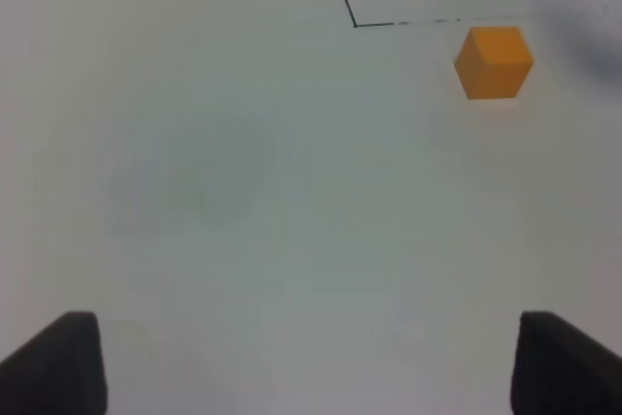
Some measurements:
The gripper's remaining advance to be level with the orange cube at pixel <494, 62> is 359 millimeters.
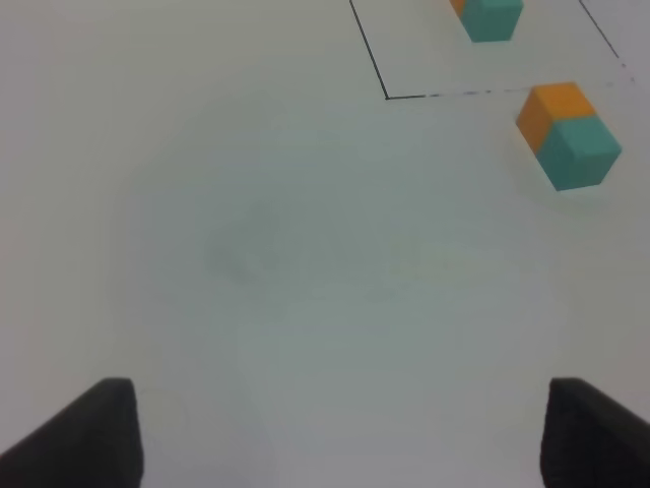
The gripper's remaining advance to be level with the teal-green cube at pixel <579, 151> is 347 millimeters.
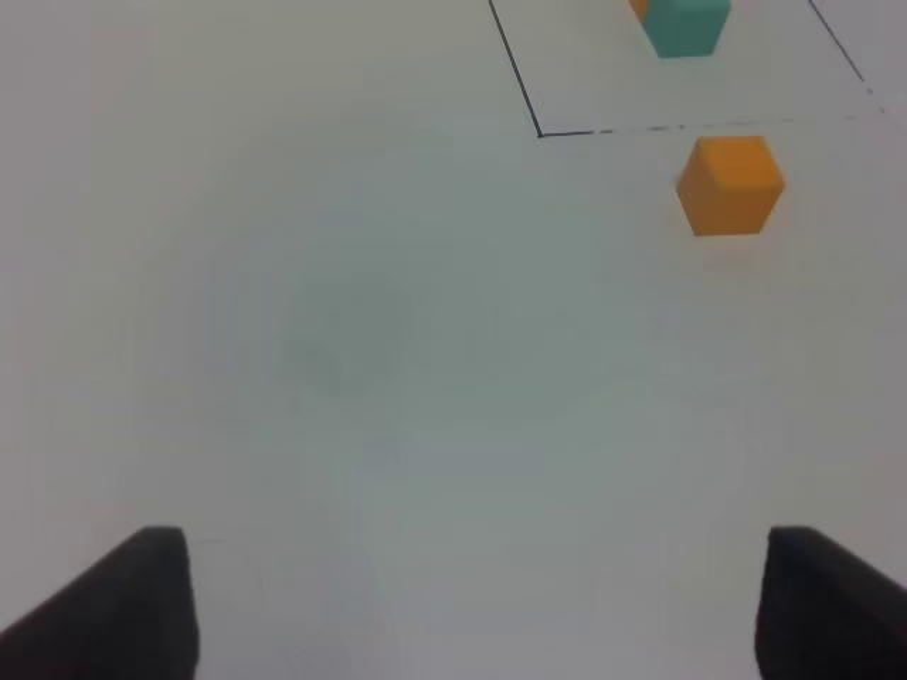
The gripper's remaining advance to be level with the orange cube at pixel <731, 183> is 361 millimeters.
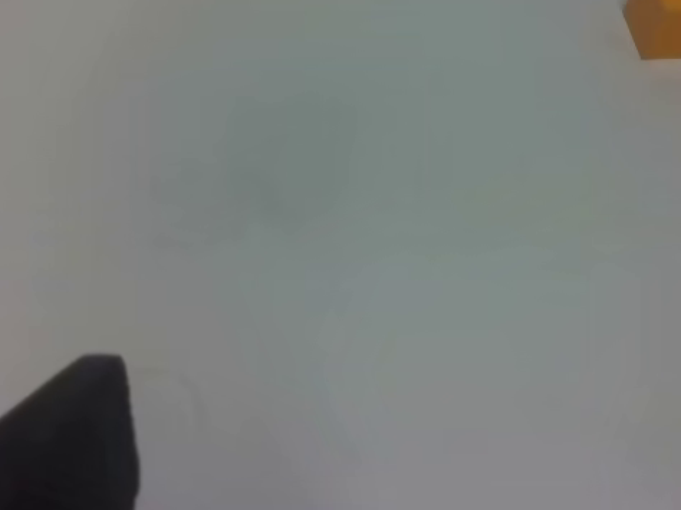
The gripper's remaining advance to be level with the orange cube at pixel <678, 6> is 360 millimeters.
